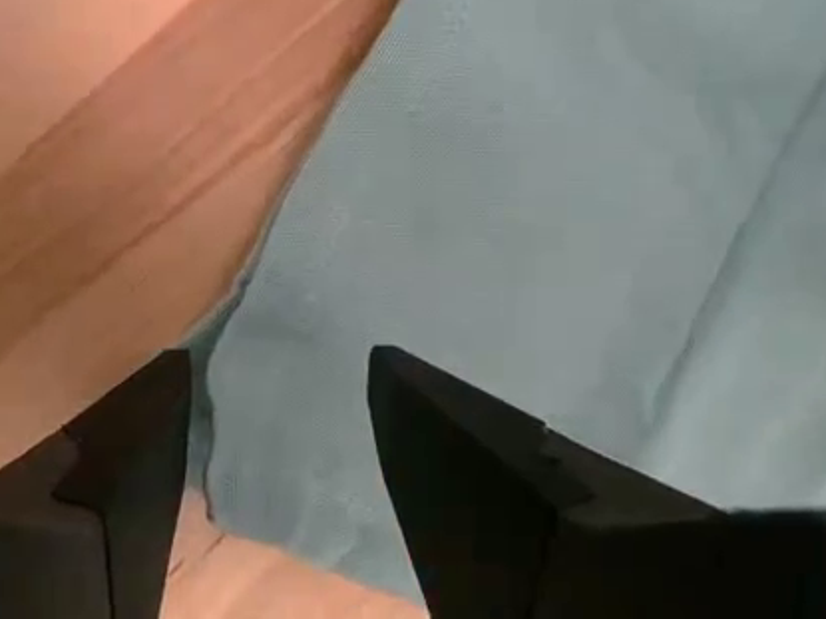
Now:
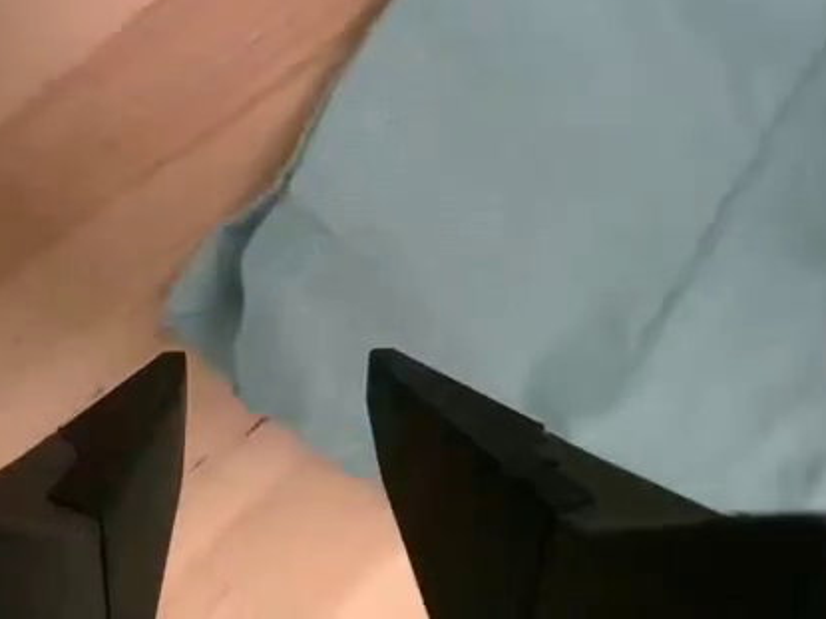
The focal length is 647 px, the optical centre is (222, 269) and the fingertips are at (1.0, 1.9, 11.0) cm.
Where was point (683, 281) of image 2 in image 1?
[694, 339]
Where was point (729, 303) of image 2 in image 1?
[747, 358]
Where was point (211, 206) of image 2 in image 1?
[173, 305]
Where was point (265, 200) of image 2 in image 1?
[222, 309]
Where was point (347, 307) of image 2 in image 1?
[327, 404]
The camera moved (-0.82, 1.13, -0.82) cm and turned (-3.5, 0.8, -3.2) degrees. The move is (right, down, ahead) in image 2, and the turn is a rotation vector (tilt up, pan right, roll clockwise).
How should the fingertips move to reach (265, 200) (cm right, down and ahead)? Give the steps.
In image 1: (222, 309)
Lens distortion: small
Corrected for the turn = (222, 309) rotated by (3.5, -0.8, 3.2) degrees = (212, 269)
Shift in y = 269 − 200 = 69 px
Pixels from centre = 269 − 269 = 0 px
Depth = (focal length × move down − pixels from centre × move ahead) ÷ shift = (647 × 1.13 − 0 × (-0.82)) ÷ 69 = (731.11 − 0) ÷ 69 = 731.11 ÷ 69 = 10.6 cm
Right of the camera = (x − centre x) × depth ÷ focal length = (265 − 222) × 10.6 ÷ 647 = 0.7 cm
Down from the camera = (y − centre y) × depth ÷ focal length = (200 − 269) × 10.6 ÷ 647 = -1.1 cm
Offset = (right, down, depth) − fingertips = (0.7, -1.1, 10.6) − (1.0, 1.9, 11.0) = (-0.3, -3.0, -0.4) cm
Would closing now pinch that exact spot? no
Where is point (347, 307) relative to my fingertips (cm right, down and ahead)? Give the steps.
In image 1: (327, 404)
Lens distortion: small
Corrected for the turn = (327, 404) rotated by (3.5, -0.8, 3.2) degrees = (310, 368)
Shift in y = 368 − 307 = 61 px
Pixels from centre = 368 − 269 = 99 px
Depth = (focal length × move down − pixels from centre × move ahead) ÷ shift = (647 × 1.13 − 99 × (-0.82)) ÷ 61 = (731.11 − (-81.18)) ÷ 61 = 812.29 ÷ 61 = 13.3 cm
Right of the camera = (x − centre x) × depth ÷ focal length = (347 − 222) × 13.3 ÷ 647 = 2.6 cm
Down from the camera = (y − centre y) × depth ÷ focal length = (307 − 269) × 13.3 ÷ 647 = 0.8 cm
Offset = (right, down, depth) − fingertips = (2.6, 0.8, 13.3) − (1.0, 1.9, 11.0) = (1.6, -1.1, 2.3) cm
Would closing now pinch that exact spot? no
